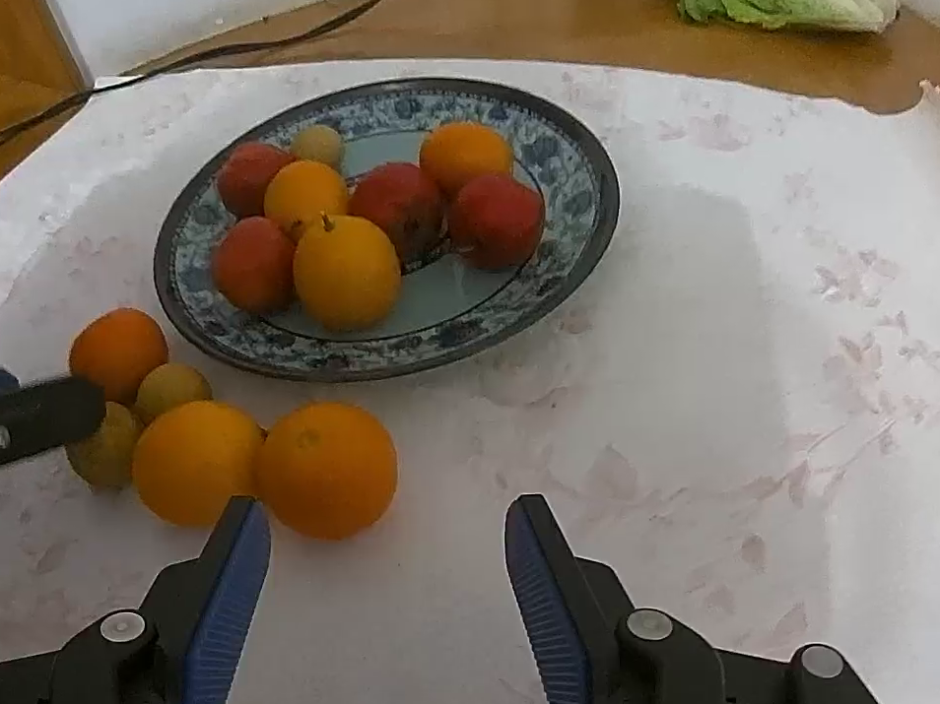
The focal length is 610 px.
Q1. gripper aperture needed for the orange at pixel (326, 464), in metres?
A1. approx. 0.035 metres

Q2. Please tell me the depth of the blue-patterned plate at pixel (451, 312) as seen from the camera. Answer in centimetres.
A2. approx. 19.3 centimetres

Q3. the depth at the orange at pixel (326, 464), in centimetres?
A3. approx. 14.2 centimetres

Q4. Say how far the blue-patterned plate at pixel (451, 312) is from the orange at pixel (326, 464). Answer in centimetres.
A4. approx. 7.3 centimetres

